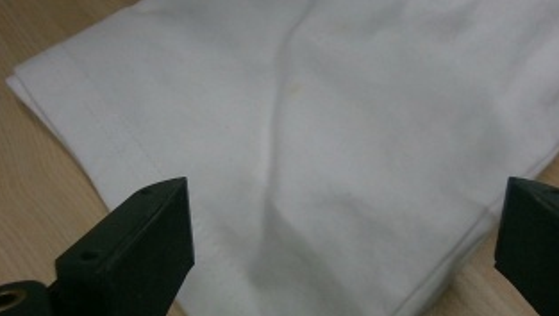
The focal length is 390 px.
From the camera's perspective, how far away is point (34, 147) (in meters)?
0.160

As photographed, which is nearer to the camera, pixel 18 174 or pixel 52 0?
pixel 18 174

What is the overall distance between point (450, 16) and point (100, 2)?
16.0cm

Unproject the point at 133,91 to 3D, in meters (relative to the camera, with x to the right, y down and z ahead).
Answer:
(-0.054, -0.025, 0.151)

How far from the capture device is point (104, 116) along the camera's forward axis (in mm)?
146

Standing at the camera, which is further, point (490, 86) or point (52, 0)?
point (52, 0)

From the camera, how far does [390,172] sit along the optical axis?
0.405 feet

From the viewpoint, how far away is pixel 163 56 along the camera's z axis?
158 mm

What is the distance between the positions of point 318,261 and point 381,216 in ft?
0.077

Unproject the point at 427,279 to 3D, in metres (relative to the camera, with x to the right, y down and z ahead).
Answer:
(0.043, 0.035, 0.107)

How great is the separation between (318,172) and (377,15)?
0.223 ft

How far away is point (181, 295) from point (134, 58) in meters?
0.093

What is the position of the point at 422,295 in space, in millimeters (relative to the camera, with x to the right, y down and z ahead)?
(41, 39, 106)

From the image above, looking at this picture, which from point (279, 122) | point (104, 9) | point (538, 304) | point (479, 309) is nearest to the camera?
point (538, 304)

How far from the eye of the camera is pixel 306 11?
0.159 m

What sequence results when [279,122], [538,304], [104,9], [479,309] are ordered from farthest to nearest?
[104,9] > [279,122] > [479,309] > [538,304]

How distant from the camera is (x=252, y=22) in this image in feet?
0.533

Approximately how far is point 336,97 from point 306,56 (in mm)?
22

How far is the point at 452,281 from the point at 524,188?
0.050m

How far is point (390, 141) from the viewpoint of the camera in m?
0.128

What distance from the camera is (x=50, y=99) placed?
146 mm

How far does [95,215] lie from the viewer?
5.67 inches

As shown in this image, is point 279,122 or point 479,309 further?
point 279,122
